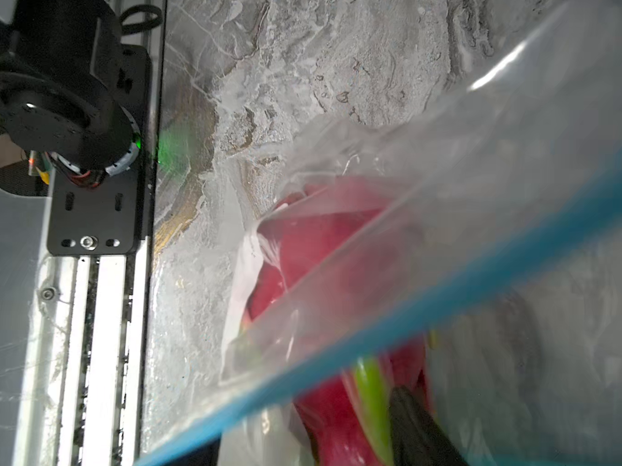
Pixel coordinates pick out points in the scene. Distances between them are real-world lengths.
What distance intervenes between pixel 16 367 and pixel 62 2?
0.251 meters

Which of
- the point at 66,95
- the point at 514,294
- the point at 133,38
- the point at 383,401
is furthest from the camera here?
the point at 514,294

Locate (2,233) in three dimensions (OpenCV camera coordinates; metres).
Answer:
(-0.261, 0.000, 0.257)

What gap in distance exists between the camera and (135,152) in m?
0.275

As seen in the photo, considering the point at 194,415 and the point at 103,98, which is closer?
the point at 103,98

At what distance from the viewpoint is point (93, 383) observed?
0.252m

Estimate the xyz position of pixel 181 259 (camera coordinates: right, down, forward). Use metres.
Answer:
(-0.119, 0.023, 0.284)

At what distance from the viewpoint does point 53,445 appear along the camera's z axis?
23.8 centimetres

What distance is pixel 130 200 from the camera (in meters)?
0.271

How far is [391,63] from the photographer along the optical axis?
36.8cm

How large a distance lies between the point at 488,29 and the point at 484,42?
0.070 feet

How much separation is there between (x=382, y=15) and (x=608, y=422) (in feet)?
1.647

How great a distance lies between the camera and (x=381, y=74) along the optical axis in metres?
0.362

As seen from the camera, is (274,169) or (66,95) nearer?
(66,95)

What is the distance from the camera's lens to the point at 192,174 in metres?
0.299

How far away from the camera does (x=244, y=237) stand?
297 mm

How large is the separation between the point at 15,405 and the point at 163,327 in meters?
0.116

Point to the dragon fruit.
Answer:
[322, 249]
